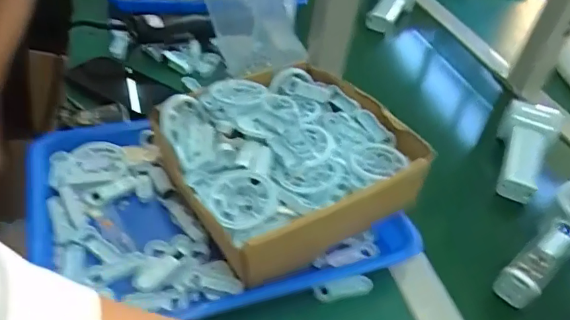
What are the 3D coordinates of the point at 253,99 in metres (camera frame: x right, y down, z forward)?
(-0.031, -0.059, 0.464)

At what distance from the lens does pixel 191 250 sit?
430 millimetres

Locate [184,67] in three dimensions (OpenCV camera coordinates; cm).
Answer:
(-14.1, -12.9, 66.2)

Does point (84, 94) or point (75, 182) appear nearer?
point (75, 182)

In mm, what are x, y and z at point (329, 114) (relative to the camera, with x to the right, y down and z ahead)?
(46, -46, 485)

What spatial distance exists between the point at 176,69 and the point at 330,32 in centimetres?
21.7

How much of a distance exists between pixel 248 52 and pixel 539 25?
0.386 metres

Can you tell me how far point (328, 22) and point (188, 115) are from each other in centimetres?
20.1

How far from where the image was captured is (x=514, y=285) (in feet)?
1.381

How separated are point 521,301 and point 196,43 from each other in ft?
1.601

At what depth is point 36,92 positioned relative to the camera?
860 millimetres

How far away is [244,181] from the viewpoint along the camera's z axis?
398 mm

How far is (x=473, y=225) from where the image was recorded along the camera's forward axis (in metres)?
0.641

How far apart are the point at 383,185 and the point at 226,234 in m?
0.133

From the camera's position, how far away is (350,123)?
464mm

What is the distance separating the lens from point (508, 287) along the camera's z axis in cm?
42.5

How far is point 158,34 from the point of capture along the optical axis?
624mm

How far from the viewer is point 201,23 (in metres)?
0.660

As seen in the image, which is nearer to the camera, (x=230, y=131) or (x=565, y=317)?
(x=230, y=131)

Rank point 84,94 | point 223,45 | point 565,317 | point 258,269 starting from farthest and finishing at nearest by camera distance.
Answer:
1. point 223,45
2. point 84,94
3. point 565,317
4. point 258,269

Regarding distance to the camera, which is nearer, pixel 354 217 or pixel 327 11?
pixel 354 217

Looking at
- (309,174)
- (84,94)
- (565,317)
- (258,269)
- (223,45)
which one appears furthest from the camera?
(223,45)

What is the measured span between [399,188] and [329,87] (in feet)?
0.468
